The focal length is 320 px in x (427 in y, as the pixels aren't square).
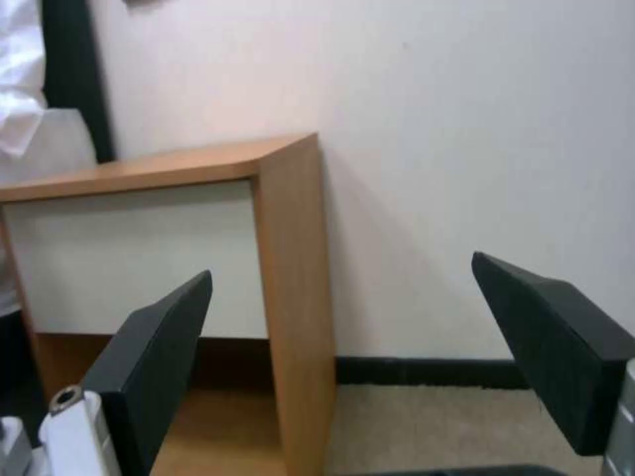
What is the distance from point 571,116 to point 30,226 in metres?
0.855

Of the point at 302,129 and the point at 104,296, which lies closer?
the point at 104,296

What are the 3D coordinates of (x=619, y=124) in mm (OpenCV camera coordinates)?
(516, -146, 543)

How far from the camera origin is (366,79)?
609 mm

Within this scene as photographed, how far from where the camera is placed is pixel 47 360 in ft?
1.620

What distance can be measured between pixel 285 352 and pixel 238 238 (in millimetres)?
134

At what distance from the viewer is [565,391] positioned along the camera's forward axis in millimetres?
80

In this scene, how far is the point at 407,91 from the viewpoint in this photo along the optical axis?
1.967 feet

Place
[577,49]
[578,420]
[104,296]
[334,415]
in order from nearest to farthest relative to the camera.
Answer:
[578,420] < [104,296] < [577,49] < [334,415]

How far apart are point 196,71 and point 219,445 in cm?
55.6

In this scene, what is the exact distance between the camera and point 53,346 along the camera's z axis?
1.649 ft

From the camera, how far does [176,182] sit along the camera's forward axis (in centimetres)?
34.6

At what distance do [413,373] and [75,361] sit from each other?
663mm

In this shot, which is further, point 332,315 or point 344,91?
point 332,315

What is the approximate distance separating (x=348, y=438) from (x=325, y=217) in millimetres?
345

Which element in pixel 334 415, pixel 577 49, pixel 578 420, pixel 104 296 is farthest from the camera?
pixel 334 415

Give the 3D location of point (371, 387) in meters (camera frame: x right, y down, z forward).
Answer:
(0.125, 0.262, 0.747)

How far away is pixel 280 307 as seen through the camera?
41.3 cm

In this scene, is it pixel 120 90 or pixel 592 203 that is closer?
pixel 592 203

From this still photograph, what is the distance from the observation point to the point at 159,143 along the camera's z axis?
721mm

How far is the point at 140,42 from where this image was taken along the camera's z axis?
0.676m

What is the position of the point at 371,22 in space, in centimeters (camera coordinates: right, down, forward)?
(9.8, -29.7, 58.6)

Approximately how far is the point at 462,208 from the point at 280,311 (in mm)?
411
